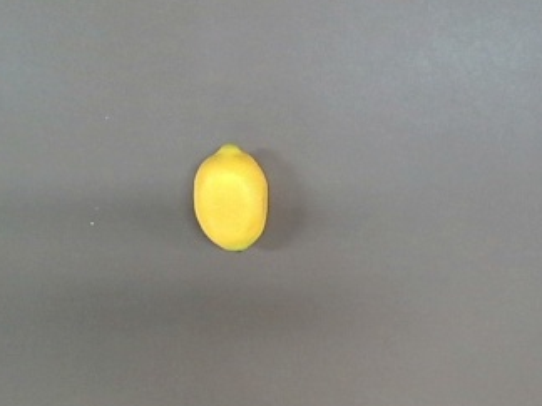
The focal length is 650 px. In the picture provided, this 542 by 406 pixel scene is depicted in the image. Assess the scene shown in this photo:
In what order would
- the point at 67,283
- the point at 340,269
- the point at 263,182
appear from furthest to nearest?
the point at 67,283 → the point at 340,269 → the point at 263,182

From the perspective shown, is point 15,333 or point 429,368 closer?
point 429,368

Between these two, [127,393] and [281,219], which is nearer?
[281,219]

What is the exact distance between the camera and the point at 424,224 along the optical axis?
1.895 feet

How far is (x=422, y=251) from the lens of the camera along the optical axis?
58.1cm

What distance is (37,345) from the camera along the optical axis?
645 mm

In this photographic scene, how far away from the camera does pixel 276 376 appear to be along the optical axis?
61.7 cm

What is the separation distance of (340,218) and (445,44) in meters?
0.180

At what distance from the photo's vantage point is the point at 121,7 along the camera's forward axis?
0.591 metres

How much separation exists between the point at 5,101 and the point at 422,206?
0.386 metres

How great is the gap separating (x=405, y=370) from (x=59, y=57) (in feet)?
1.392

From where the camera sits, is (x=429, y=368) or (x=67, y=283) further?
(x=67, y=283)

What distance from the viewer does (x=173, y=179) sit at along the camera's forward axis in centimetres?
60.6

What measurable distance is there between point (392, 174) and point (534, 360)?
22.2 centimetres

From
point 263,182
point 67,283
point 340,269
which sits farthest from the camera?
point 67,283

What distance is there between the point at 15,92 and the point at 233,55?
199 millimetres

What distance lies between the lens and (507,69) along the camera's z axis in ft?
1.800

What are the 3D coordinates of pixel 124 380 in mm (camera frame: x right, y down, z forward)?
(-138, 170, 638)

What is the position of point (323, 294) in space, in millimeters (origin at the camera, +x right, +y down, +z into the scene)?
(50, 86, 600)

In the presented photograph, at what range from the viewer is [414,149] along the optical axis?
22.44 inches

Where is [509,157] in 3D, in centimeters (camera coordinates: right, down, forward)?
(21.3, -4.0, 55.9)

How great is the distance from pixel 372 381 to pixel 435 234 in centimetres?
15.4

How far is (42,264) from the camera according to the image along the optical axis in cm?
63.4
